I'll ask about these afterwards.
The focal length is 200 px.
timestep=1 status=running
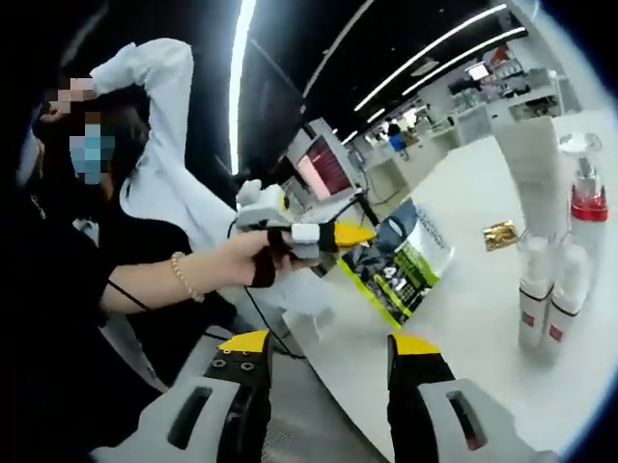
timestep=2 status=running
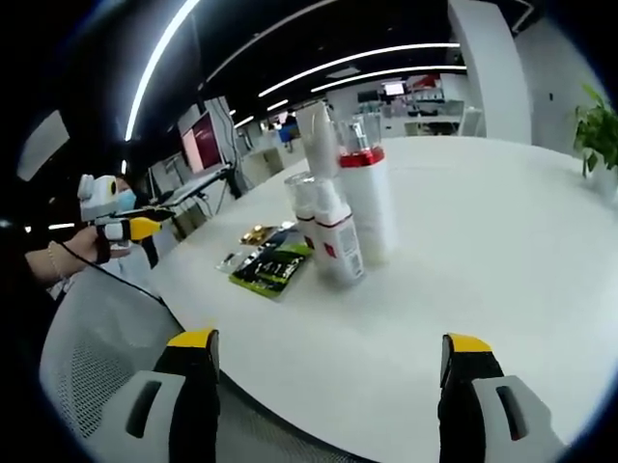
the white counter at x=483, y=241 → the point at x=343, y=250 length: 0.194 meters.
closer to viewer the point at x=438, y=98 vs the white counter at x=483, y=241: The white counter at x=483, y=241.
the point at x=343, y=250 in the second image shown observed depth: 0.189 meters.
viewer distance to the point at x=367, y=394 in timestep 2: 0.121 meters.
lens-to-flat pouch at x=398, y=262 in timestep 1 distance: 0.239 meters.
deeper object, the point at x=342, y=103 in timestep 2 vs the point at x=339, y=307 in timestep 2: The point at x=342, y=103 in timestep 2.
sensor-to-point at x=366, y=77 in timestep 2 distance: 4.172 meters.
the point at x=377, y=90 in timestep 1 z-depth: 4.186 meters.
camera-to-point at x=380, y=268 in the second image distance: 0.232 meters.
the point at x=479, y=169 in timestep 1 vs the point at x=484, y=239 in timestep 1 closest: The point at x=484, y=239 in timestep 1.
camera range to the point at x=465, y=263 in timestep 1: 0.262 meters.
